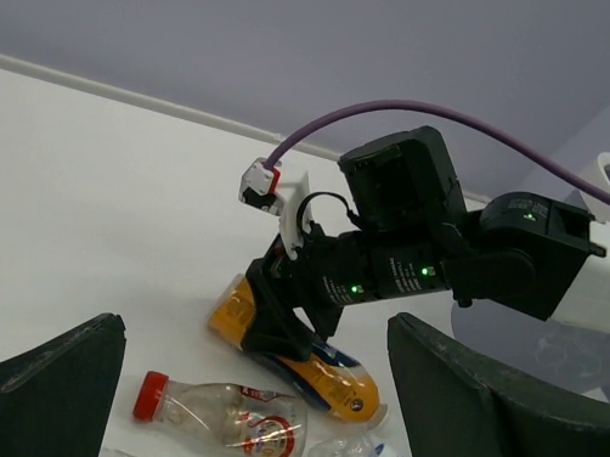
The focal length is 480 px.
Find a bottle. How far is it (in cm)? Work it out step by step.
Location: (242, 419)
Edges: (138, 400), (305, 433)
Apparent size = √((305 - 138)² + (433 - 400)²) = 170 px
Real size ≈ 14.0 cm
Distance from the camera = focal length · real size / apparent size = 480 · 14.0 / 170 = 39.5 cm
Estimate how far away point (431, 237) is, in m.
0.323
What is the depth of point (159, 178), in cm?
59.0
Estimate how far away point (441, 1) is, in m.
0.664
